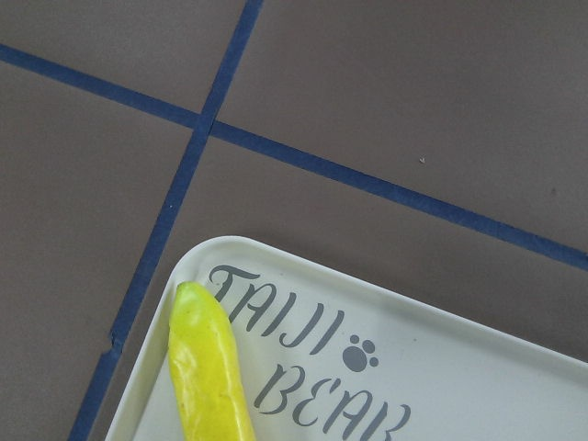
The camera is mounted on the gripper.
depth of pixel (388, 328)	0.237 meters
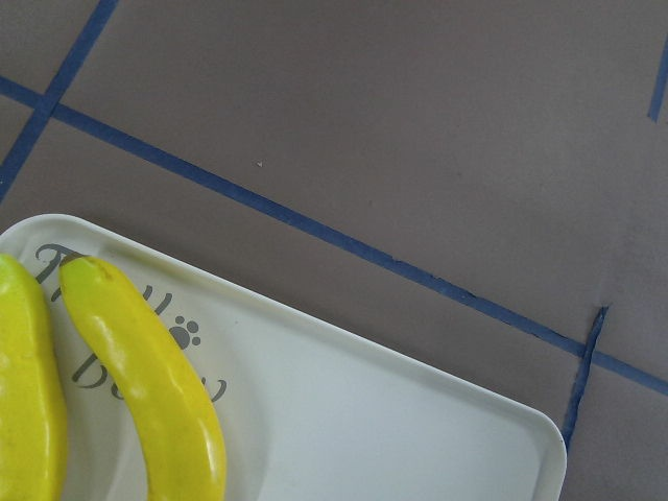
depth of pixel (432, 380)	0.323 meters
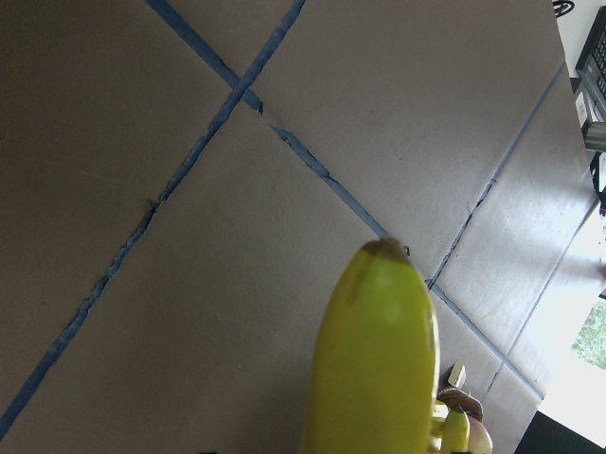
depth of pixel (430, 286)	0.602 meters
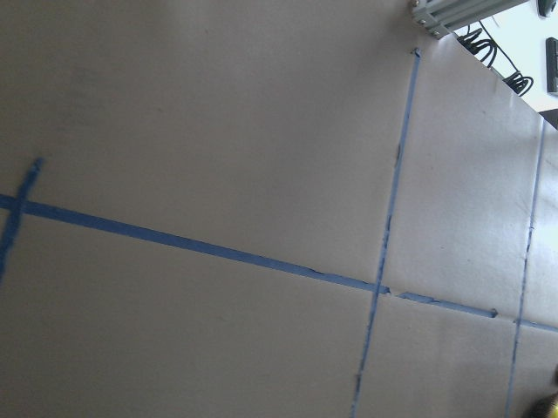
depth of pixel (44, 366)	0.304 meters
